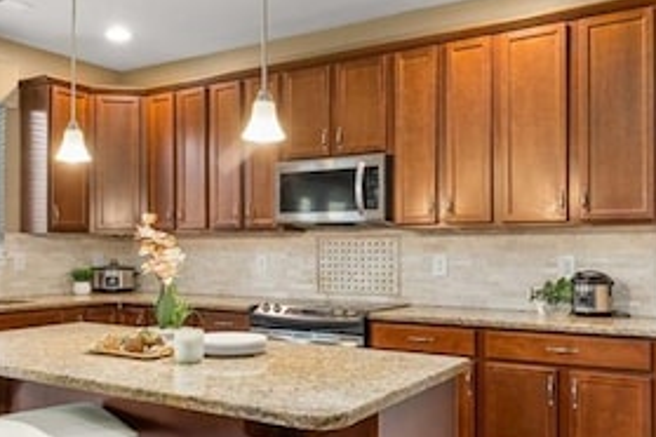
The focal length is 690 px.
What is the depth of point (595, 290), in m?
3.584
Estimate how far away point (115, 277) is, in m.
5.523
